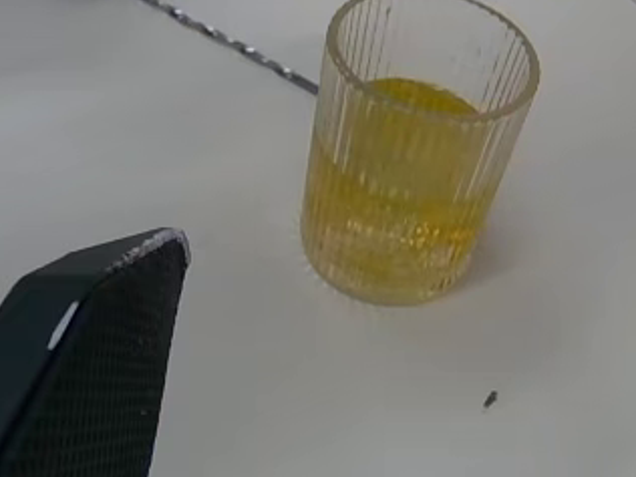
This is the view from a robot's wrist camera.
Could you estimate how far the spot at pixel (127, 349) is from the camera in centimetres?
Answer:
About 8.3 cm
Roughly how much farther back than the spot at pixel (355, 447) is the spot at pixel (290, 59) in centimetres?
Answer:
About 11.6 cm
Between the spot at pixel (190, 105) and the spot at pixel (451, 151), which is further from where the shot was taken?
Answer:
The spot at pixel (190, 105)
How much farther into the scene does the spot at pixel (550, 383) lie than the spot at pixel (147, 403) in centimetres?
Answer:
About 18.9 cm
distance from the spot at pixel (127, 349) to the spot at pixel (290, 59) in centimetres?
Answer:
About 30.6 cm
